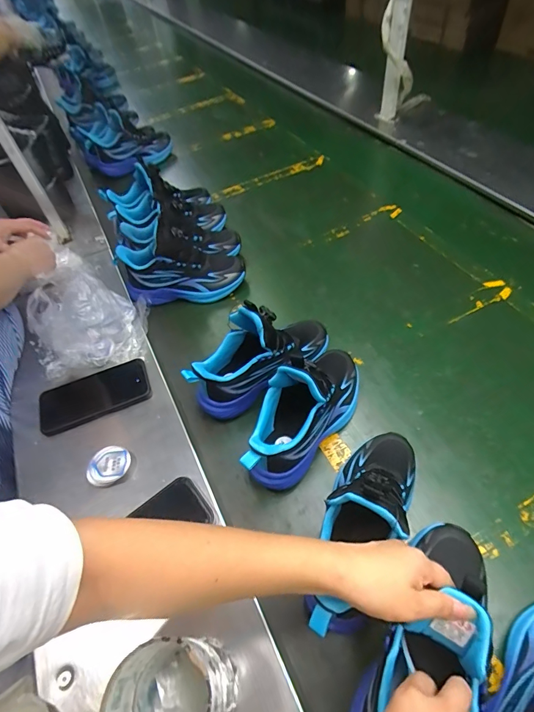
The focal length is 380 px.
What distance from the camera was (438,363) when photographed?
23.41 inches

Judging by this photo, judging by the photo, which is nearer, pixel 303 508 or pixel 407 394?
pixel 303 508

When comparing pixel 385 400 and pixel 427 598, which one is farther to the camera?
pixel 385 400

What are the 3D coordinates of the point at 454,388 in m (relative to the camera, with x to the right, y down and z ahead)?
(0.283, 0.048, 0.568)

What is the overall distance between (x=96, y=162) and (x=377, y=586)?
1222 millimetres

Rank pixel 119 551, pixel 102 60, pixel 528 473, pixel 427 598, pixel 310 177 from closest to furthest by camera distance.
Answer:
1. pixel 119 551
2. pixel 427 598
3. pixel 528 473
4. pixel 310 177
5. pixel 102 60

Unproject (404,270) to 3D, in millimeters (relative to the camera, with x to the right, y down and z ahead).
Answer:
(272, -170, 746)

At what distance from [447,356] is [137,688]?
0.56 m

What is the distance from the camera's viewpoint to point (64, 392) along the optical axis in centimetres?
60.9

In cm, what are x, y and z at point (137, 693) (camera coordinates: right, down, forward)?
(-11.6, 30.2, 33.6)

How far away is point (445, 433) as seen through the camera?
0.53m

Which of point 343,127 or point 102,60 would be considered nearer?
point 343,127

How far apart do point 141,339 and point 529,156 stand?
105.0 cm

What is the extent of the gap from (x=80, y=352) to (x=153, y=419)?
0.600 ft

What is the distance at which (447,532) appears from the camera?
0.41 metres

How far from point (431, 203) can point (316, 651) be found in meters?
0.88

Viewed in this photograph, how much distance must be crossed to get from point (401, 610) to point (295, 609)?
0.18 metres

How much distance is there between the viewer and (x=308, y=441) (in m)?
0.47

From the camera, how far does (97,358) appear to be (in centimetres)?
63.7

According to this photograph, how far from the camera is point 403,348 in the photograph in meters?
0.63

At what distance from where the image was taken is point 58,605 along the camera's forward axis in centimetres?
22.9

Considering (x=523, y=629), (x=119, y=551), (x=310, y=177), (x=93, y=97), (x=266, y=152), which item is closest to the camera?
(x=119, y=551)

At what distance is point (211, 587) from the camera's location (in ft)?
0.87
